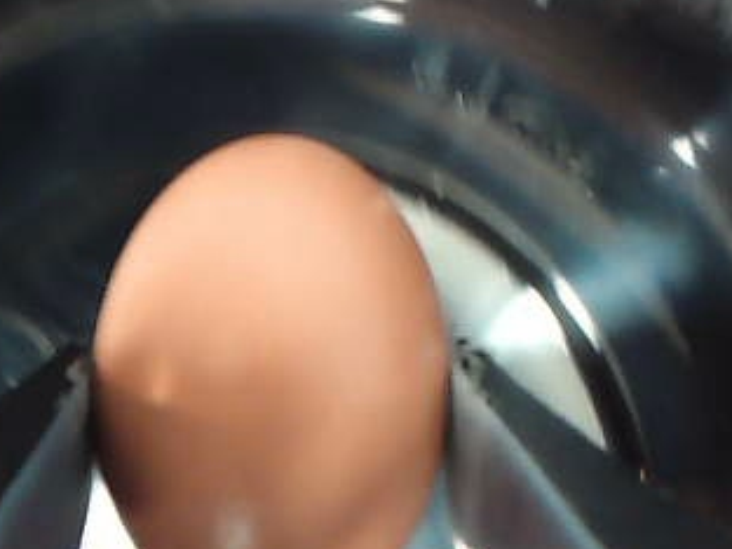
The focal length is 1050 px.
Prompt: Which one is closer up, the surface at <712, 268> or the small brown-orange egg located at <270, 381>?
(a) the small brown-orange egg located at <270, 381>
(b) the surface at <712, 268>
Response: a

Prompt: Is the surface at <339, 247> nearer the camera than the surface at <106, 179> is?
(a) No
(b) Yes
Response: b

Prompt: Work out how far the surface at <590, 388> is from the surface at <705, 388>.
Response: 2.4 centimeters

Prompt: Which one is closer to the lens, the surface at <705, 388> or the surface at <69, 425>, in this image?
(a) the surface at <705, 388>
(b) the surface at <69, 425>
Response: b

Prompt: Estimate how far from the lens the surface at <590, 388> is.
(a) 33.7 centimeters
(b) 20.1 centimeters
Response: b

